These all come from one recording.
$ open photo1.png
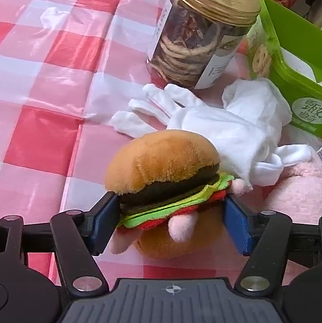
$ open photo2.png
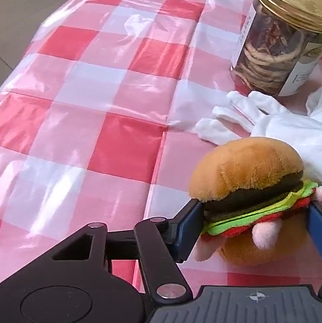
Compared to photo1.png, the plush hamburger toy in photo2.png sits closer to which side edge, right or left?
right
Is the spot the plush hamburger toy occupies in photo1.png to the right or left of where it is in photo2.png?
left
